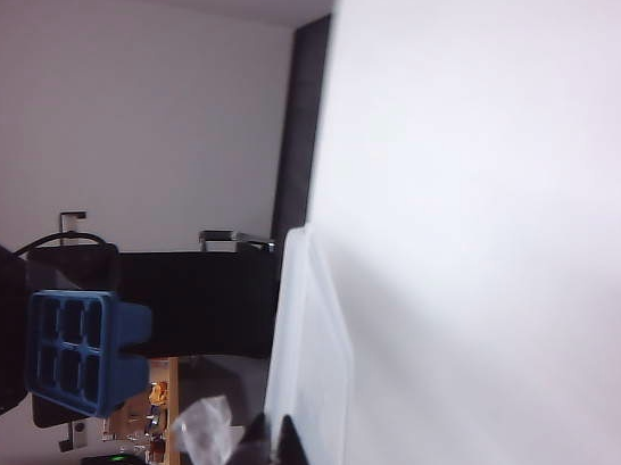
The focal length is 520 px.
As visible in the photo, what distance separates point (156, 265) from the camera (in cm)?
213.2

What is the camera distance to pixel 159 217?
11.389ft

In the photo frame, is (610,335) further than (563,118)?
No

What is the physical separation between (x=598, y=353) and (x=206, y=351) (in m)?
2.23

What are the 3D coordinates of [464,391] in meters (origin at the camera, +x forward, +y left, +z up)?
(0.286, -0.085, -0.088)

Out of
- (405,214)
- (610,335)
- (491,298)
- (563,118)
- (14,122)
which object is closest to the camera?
(610,335)

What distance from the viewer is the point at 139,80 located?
123.47 inches

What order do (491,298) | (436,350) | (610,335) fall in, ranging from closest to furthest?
(610,335), (491,298), (436,350)

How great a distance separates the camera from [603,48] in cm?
21.6

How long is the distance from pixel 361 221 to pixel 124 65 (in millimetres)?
3027

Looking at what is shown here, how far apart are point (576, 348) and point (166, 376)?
2.49 metres

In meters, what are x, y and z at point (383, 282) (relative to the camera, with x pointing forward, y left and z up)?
(0.404, -0.057, -0.039)

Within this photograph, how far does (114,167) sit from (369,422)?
3163 millimetres

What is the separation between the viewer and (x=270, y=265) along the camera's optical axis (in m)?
2.34

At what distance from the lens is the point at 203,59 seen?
322.5 centimetres

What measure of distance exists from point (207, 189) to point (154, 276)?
1464 millimetres

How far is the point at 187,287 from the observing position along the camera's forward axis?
2203 millimetres

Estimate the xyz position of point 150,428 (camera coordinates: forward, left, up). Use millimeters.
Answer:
(2352, 712, -872)

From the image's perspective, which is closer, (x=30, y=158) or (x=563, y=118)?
(x=563, y=118)

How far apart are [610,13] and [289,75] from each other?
3393mm

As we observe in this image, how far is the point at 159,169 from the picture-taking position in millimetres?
3362

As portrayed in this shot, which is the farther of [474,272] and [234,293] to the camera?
[234,293]

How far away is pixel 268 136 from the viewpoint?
3556 mm
